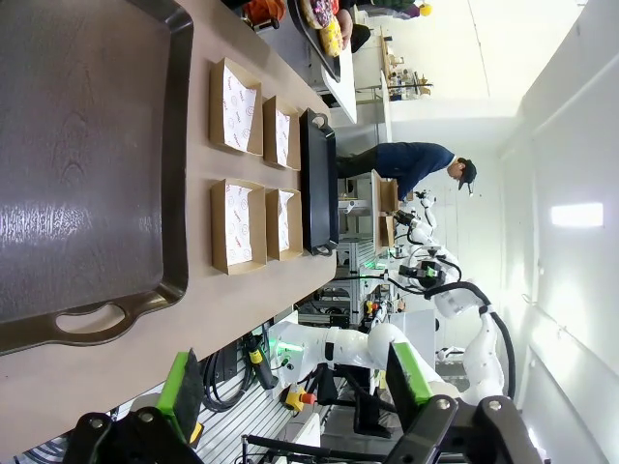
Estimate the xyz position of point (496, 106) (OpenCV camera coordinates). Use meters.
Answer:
(2.131, -1.475, 3.394)

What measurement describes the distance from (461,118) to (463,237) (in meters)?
1.790

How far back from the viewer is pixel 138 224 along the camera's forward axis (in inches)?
14.32

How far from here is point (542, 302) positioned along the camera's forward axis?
9.917 feet

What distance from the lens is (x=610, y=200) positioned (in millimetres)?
1655

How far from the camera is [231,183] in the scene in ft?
1.840

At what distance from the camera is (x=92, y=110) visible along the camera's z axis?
0.950 feet

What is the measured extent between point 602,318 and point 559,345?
82.0cm

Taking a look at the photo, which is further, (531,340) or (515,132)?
(515,132)

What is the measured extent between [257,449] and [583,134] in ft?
9.079

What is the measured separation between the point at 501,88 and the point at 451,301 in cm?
375.5

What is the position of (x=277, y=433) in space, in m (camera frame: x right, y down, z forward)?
(-0.105, 0.654, 1.036)

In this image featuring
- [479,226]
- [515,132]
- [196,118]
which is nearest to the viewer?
[196,118]

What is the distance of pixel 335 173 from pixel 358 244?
156.7 centimetres

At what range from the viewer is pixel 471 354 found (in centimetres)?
89.4

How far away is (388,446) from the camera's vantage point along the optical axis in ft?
10.806

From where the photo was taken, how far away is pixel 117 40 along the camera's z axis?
0.307 m

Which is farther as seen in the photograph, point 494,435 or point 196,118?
point 196,118

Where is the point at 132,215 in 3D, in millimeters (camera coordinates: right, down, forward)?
(-195, -24, 353)

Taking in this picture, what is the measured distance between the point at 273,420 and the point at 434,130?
152.67 inches

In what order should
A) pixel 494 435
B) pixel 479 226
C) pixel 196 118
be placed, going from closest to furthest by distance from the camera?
1. pixel 494 435
2. pixel 196 118
3. pixel 479 226

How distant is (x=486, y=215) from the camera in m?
4.498

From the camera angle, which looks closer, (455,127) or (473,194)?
(455,127)
